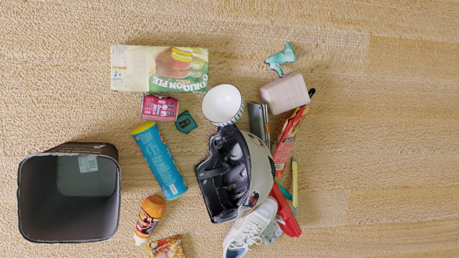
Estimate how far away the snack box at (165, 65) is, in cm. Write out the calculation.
Edges: (111, 68), (208, 68)
True size across the view ~ 24.7 cm
Apparent size = 208 - 111 = 97 px
Focal length ~ 330 px
Depth = focal length * true size / apparent size = 330 * 24.7 / 97 = 84.0 cm
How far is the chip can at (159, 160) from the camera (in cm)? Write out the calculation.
Edges: (140, 125), (176, 197)
True size across the view ~ 21.8 cm
Apparent size = sqrt((176 - 140)**2 + (197 - 125)**2) = 80 px
Depth = focal length * true size / apparent size = 330 * 21.8 / 80 = 89.9 cm
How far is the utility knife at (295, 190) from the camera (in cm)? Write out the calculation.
Edges: (293, 157), (295, 217)
True size across the view ~ 18.1 cm
Apparent size = sqrt((295 - 293)**2 + (217 - 157)**2) = 60 px
Depth = focal length * true size / apparent size = 330 * 18.1 / 60 = 99.6 cm
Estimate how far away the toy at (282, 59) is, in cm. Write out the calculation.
Edges: (269, 68), (293, 49)
True size across the view ~ 8.7 cm
Apparent size = sqrt((293 - 269)**2 + (68 - 49)**2) = 31 px
Depth = focal length * true size / apparent size = 330 * 8.7 / 31 = 92.6 cm
